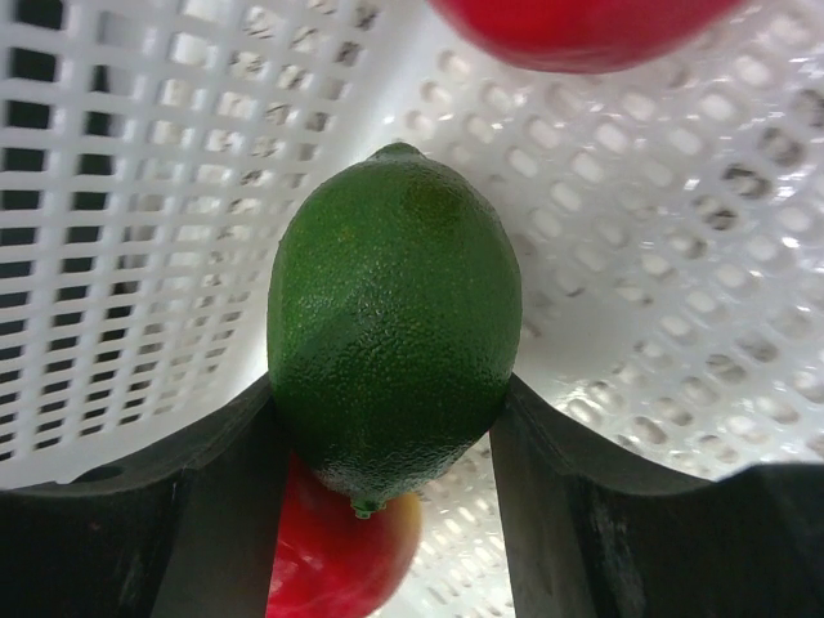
<question>Is a left pan the correct fix for the red fruit at <542, 35> being off-centre?</question>
<answer>No</answer>
<question>Coming at the red fruit at <542, 35> from the same side as the green fruit at <393, 334>: is that the right or left in the camera image?</question>
<answer>Left</answer>
